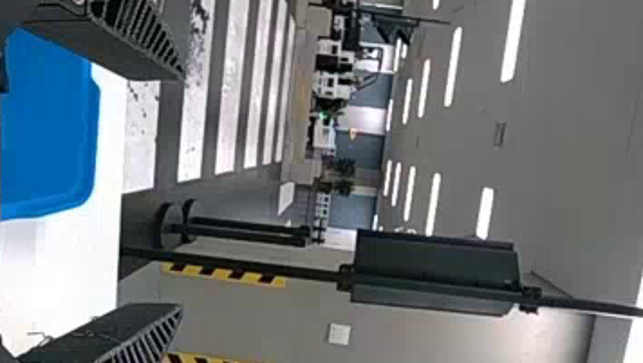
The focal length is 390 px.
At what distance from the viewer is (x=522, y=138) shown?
12.014 ft

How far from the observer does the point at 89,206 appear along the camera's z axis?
506 mm

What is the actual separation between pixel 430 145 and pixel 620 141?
5.08 m

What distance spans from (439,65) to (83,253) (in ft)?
25.14

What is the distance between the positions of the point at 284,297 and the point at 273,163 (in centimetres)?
373.0

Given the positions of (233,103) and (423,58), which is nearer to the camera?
(233,103)

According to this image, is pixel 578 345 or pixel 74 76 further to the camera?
pixel 578 345

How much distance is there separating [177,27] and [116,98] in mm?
2013

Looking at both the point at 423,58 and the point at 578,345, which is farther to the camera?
the point at 423,58

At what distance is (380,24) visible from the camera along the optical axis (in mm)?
6620

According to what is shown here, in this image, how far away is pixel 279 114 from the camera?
5845 millimetres

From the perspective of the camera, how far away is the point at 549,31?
11.171ft

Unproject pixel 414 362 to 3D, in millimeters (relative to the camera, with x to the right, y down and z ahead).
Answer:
(583, 1135, 2403)

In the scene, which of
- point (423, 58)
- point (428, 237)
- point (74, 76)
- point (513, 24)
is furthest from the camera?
point (423, 58)

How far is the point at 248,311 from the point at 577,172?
2452mm

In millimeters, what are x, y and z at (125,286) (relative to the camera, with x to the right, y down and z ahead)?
(-1027, 551, 2040)

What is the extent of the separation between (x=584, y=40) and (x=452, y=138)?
319.6 cm

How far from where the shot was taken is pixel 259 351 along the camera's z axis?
8.038 feet

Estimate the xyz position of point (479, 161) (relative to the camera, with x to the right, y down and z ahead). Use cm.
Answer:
(191.8, -24.0, 471.4)

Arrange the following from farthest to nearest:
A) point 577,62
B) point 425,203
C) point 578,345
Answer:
point 425,203 → point 577,62 → point 578,345

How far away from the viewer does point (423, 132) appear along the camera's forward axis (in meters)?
8.17

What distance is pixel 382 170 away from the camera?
11211mm

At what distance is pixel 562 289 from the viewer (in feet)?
8.80
